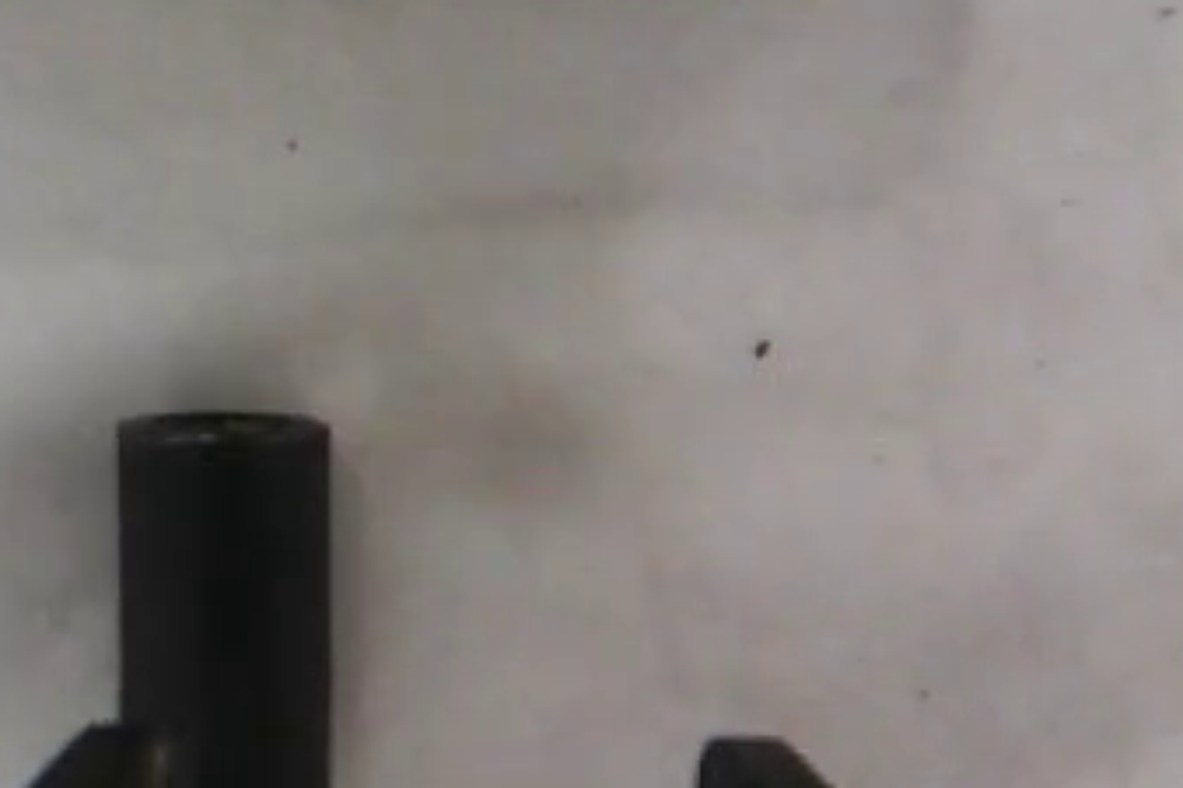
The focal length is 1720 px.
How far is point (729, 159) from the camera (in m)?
0.161
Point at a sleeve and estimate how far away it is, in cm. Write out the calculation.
Position in the image: (225, 625)
Endpoints: (120, 630), (330, 630)
Apparent size = 330 − 120 = 210 px
Real size ≈ 1.7 cm
Depth = focal length × real size / apparent size = 1720 × 1.7 / 210 = 13.9 cm
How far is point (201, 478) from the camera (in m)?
0.139
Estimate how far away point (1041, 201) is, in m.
0.169
